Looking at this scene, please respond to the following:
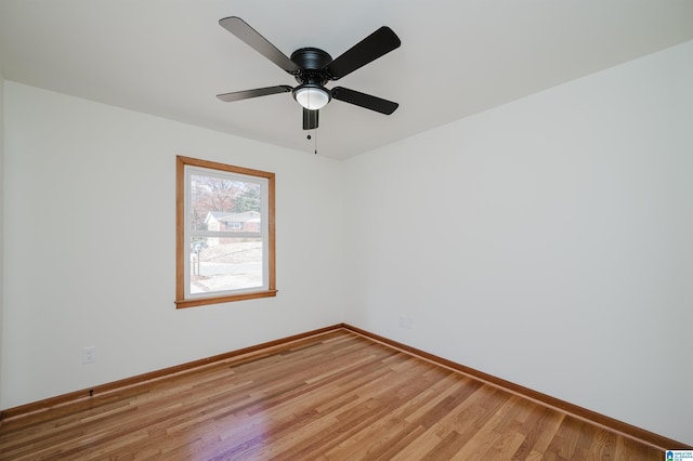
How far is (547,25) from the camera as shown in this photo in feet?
5.34

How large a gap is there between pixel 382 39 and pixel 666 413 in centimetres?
284

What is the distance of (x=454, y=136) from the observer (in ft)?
9.52

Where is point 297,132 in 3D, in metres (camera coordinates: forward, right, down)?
(3.19, -0.56, -1.12)

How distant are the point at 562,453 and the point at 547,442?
0.36 ft

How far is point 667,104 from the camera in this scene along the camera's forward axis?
1.81 meters

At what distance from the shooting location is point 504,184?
2.55m

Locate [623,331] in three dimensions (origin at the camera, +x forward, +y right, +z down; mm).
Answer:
(1943, 1932, 707)

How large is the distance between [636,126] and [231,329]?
3980 millimetres

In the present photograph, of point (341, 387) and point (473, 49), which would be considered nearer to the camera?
point (473, 49)

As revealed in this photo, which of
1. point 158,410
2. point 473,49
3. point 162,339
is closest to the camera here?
point 473,49

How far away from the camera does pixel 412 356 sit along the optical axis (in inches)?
126

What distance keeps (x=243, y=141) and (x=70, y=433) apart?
9.58 ft

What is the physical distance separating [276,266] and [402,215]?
172 centimetres

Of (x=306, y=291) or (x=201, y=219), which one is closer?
(x=201, y=219)

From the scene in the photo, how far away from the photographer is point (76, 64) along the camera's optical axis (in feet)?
6.42

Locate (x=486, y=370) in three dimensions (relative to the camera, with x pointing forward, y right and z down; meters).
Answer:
(2.62, 1.32, 1.32)

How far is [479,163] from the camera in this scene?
107 inches

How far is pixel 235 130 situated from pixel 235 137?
0.17 meters

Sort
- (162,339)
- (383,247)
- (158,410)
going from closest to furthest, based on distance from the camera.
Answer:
(158,410), (162,339), (383,247)

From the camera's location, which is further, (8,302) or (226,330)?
(226,330)

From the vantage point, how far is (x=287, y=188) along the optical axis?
3.72m

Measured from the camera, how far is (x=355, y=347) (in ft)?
11.3
